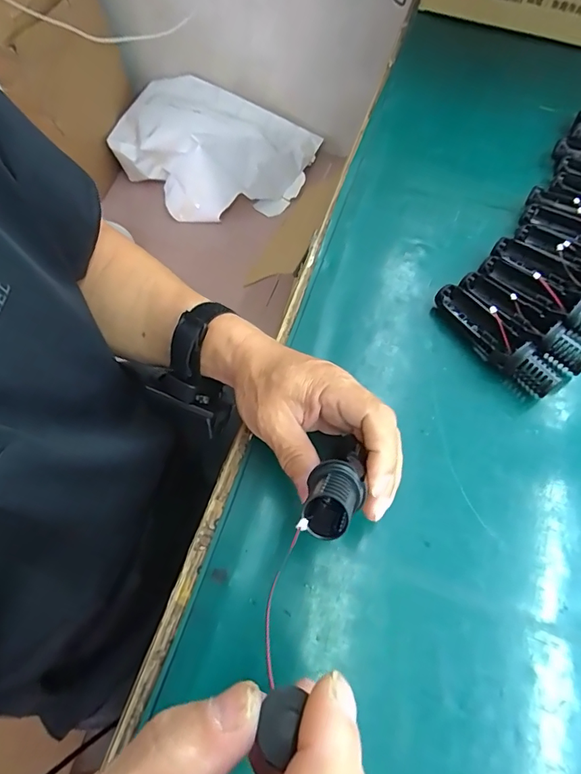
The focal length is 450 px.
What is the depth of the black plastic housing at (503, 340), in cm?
37.3
